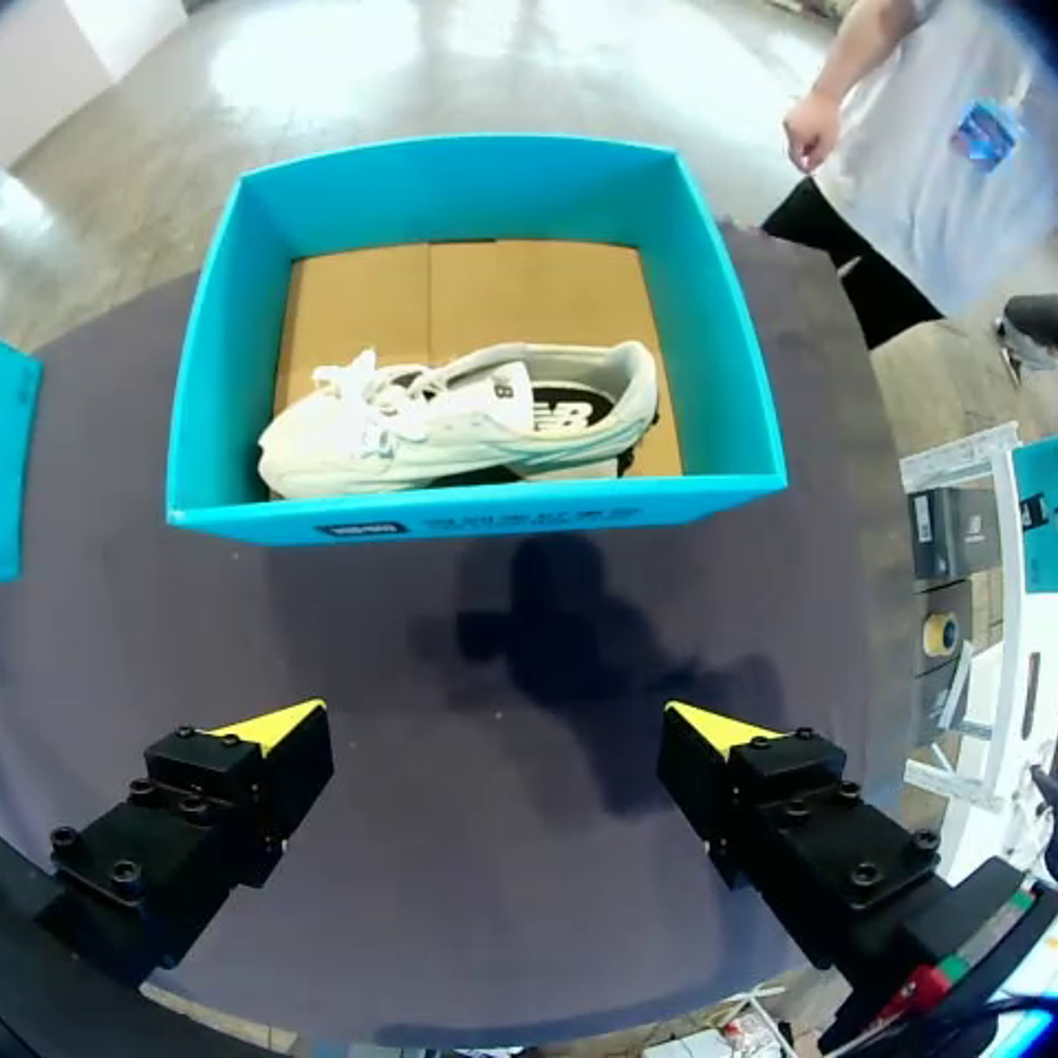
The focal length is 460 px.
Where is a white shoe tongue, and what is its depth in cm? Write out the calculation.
Location: (499, 395)
Opposite edges: (435, 396), (532, 396)
Size in the image = 532 - 435 = 97 px
Actual size ≈ 6.0 cm
Depth = focal length × actual size / size in the image = 460 × 6.0 / 97 = 28.5 cm
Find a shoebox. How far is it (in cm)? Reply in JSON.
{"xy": [426, 252], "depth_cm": 38.4}
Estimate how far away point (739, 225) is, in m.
0.410
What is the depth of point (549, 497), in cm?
23.3
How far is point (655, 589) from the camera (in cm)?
36.8
